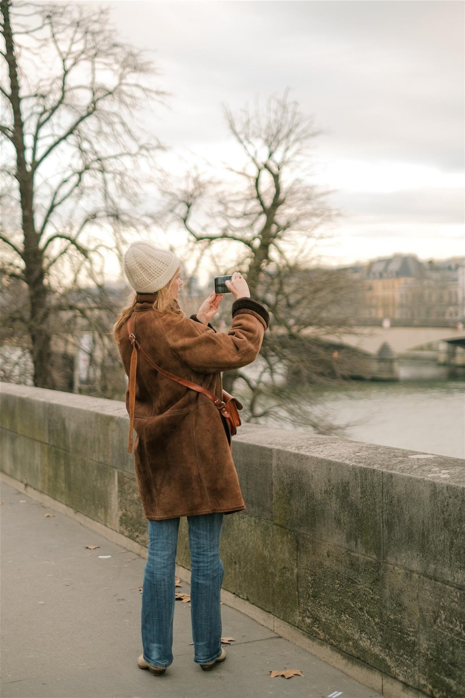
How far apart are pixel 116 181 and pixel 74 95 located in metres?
1.83

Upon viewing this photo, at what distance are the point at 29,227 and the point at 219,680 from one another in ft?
42.3

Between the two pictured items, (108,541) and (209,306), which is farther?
(108,541)

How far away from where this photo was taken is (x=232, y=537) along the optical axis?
12.0 feet

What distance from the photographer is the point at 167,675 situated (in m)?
2.91

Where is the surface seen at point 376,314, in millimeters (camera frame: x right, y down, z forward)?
(5037, -1190, 27859)

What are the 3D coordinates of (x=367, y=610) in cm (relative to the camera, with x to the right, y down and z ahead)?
(47, 91, 278)

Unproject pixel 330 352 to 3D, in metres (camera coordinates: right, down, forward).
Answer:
(2.37, 0.07, 19.23)

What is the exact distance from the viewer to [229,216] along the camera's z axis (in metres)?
19.6

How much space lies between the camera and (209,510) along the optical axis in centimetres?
277

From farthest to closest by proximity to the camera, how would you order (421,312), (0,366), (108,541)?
(421,312) → (0,366) → (108,541)

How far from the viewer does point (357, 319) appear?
1922 cm

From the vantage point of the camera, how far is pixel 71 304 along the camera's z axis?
15117mm

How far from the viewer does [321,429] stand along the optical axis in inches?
706

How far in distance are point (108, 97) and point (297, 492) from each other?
1306 centimetres

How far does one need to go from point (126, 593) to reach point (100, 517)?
126cm

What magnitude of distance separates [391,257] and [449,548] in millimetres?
33765

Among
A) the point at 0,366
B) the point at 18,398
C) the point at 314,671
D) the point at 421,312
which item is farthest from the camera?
the point at 421,312

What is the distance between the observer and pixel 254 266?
1788 centimetres

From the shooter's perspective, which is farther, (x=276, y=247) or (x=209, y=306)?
(x=276, y=247)

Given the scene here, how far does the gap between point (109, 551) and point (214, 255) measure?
14.6m

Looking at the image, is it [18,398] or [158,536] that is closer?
[158,536]

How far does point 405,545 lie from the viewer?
2.59 m
